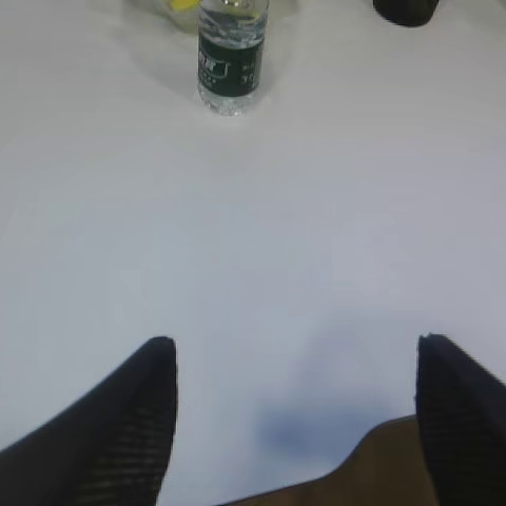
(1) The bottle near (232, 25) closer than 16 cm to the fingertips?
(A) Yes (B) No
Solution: B
